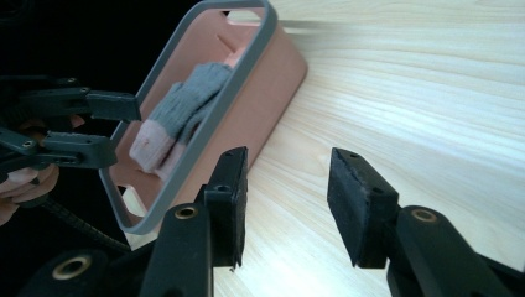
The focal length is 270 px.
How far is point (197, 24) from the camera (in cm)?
38.1
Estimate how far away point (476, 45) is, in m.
0.208
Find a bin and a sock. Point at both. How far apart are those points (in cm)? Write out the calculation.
Bin: at (273, 68), depth ≈ 27.0 cm
Sock: at (187, 102), depth ≈ 30.7 cm
Difference in the image plane ≈ 10.0 cm
Depth difference = 30.7 − 27.0 = 3.7 cm
Distance = √(difference in the image plane² + depth difference²) = √(10.0² + 3.7²) = 10.7 cm
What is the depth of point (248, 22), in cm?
33.4
